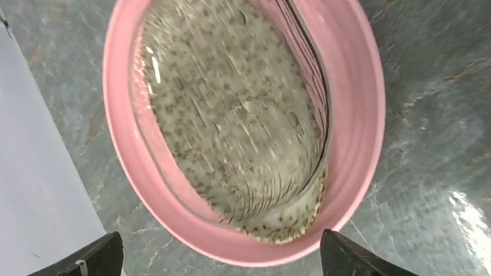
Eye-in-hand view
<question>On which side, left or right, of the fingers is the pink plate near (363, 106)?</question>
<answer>right</answer>
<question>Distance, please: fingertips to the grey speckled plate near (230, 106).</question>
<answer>114 millimetres</answer>
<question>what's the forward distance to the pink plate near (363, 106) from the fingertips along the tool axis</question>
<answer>68 millimetres</answer>
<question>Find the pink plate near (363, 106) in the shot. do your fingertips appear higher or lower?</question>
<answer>lower</answer>
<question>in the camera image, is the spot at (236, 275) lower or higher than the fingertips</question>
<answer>lower</answer>
